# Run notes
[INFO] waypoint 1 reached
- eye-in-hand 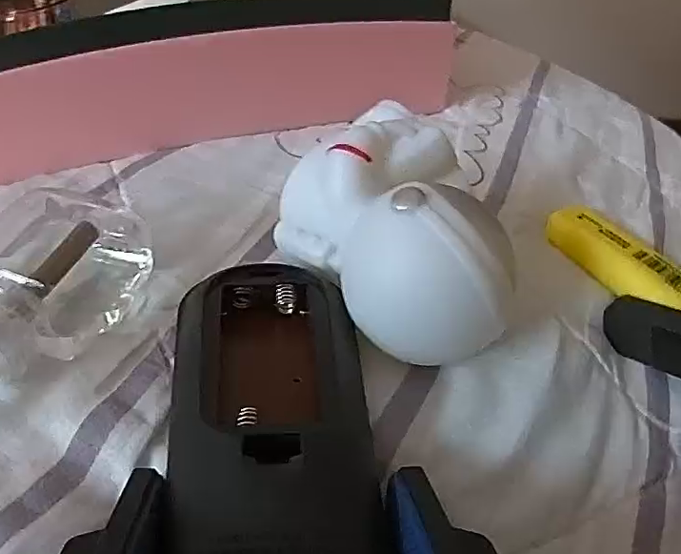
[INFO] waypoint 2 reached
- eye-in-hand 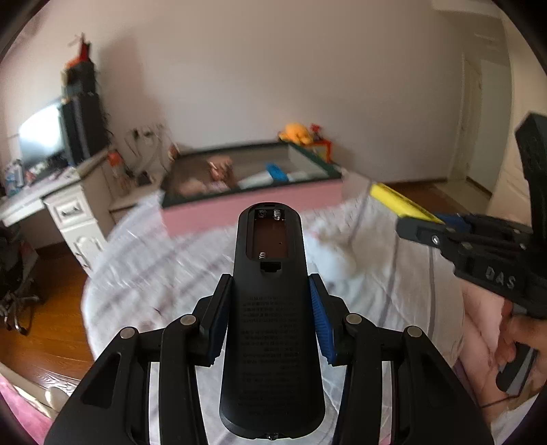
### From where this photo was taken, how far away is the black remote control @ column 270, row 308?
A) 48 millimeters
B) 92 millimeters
B

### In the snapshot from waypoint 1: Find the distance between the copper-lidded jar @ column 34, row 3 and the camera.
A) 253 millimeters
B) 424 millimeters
A

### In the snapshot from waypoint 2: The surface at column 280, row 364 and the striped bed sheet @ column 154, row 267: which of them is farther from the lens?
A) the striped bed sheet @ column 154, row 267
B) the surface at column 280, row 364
A

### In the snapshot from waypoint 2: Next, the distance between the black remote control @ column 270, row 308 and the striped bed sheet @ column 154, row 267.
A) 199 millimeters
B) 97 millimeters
A

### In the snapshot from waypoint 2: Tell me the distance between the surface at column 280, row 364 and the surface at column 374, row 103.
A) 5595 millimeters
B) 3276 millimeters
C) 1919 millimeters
C

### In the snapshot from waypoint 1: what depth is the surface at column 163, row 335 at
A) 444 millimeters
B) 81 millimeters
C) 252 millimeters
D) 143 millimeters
D

